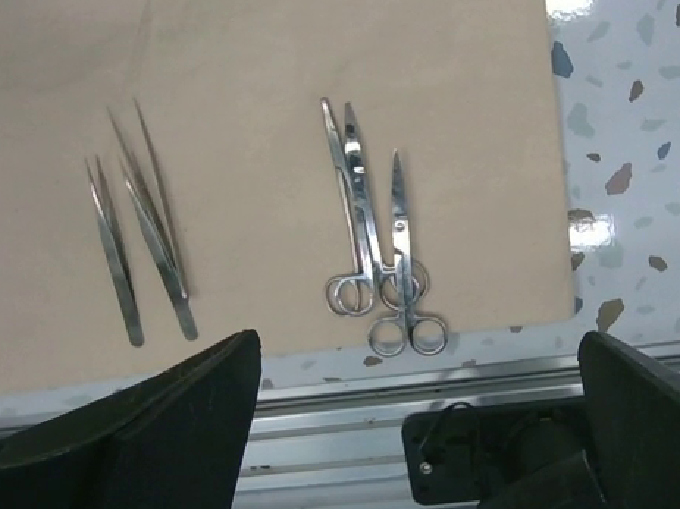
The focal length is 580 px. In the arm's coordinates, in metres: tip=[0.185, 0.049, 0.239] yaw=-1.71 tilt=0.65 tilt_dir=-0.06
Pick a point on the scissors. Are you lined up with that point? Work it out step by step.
Scissors: at (423, 333)
Where the gripper would land, going straight down: (444, 224)
Gap right in the image ≈ -0.014 m
Gap up in the image ≈ -0.075 m
Image right, in the arm's axes = (cos(yaw), sin(yaw)) = (cos(-1.71), sin(-1.71)) = (-0.139, -0.990)
Image up, in the arm's axes = (-sin(yaw), cos(yaw)) = (0.990, -0.139)
Move = gap right × image right + gap up × image up = -0.014 × (-0.139, -0.990) + (-0.075) × (0.990, -0.139) = (-0.072, 0.024) m
Goal = tip + move = (0.185, 0.049) + (-0.072, 0.024) = (0.113, 0.073) m
Length of the move = √((-0.072)² + 0.024²) = 0.076 m
Lined up (within 0.02 m)? 0.076 ≥ 0.02, so no
